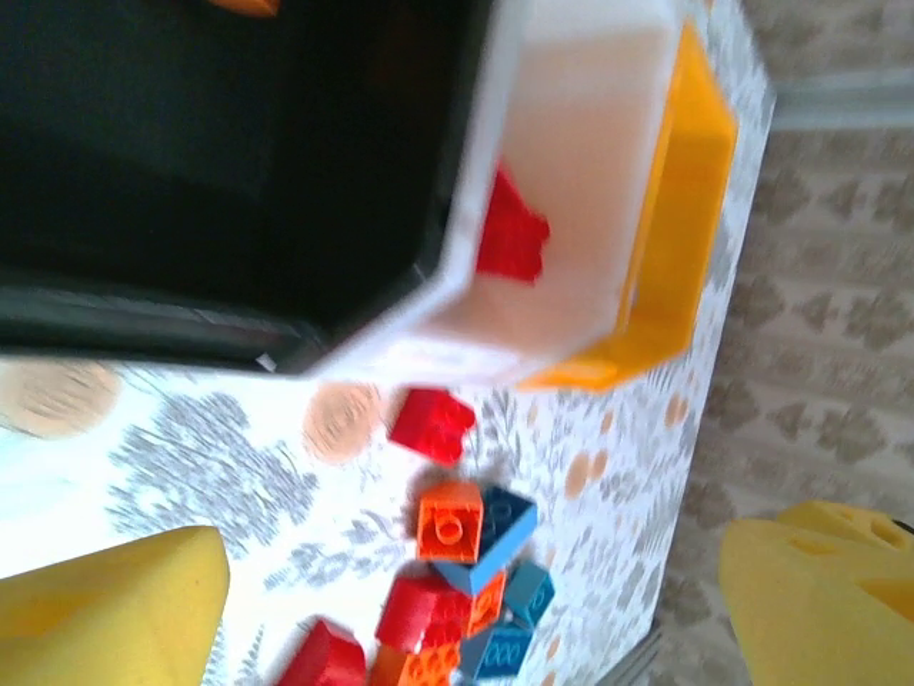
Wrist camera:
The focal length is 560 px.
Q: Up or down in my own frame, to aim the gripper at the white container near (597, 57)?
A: Up.
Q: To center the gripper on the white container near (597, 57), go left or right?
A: Right.
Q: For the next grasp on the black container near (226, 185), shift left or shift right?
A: Left.
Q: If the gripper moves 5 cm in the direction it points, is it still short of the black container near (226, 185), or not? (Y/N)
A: Y.
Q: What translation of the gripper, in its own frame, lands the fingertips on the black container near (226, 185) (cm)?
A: Left by 7.7 cm, then up by 4.0 cm, then forward by 11.1 cm.
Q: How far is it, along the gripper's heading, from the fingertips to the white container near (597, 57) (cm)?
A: 21.6 cm.
